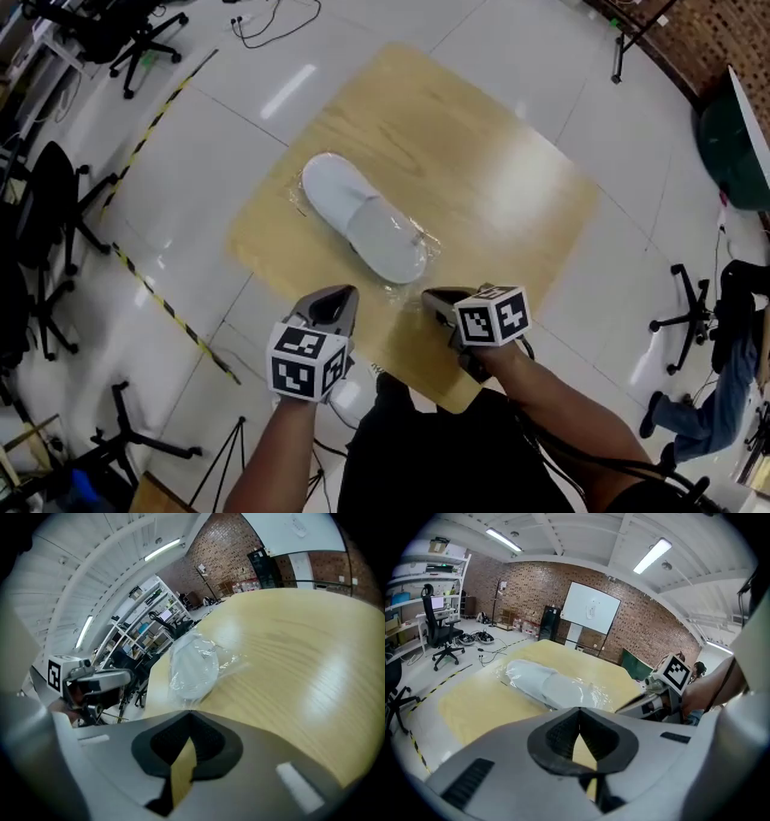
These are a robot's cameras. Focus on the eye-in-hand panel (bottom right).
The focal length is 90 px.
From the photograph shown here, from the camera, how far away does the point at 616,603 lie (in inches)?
68.52

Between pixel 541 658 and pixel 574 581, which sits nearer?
pixel 541 658

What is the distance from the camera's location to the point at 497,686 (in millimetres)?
178

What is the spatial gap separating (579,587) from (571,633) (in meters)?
1.12

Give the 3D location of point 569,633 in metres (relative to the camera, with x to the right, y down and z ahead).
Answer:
(-0.225, -0.834, 2.343)

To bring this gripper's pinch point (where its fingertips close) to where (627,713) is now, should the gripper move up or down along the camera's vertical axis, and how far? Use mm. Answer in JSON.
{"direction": "down", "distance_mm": 47}

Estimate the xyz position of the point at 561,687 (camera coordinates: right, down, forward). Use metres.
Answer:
(-0.049, 0.068, 0.256)

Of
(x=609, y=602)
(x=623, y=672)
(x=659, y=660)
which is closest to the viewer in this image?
(x=623, y=672)

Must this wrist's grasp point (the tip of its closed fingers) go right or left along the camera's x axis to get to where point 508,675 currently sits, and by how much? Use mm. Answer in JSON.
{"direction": "left", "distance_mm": 208}

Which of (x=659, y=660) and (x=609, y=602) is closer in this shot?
(x=609, y=602)

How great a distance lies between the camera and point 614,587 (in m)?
1.97

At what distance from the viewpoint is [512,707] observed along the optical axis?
0.16 m

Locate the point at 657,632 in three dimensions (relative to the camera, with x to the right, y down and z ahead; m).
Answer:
(2.583, -1.058, 2.312)

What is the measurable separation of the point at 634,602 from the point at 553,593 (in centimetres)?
237.5

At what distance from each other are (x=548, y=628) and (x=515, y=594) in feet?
6.24

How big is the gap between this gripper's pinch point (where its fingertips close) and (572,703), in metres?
0.13

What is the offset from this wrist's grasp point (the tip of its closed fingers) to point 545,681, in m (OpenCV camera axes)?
(-0.101, -0.003, 0.139)

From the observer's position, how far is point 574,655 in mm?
516

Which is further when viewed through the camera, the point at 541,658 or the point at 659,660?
the point at 659,660

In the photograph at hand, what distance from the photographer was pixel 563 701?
0.707 ft

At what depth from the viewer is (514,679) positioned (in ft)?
0.71

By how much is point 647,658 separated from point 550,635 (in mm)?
3208

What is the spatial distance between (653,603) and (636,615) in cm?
75.4

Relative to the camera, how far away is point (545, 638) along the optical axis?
232.3 cm

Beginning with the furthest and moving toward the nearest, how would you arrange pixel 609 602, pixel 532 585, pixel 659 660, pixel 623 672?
1. pixel 659 660
2. pixel 532 585
3. pixel 609 602
4. pixel 623 672

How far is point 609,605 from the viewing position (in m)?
1.77

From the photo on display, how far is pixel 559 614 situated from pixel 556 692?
2335mm
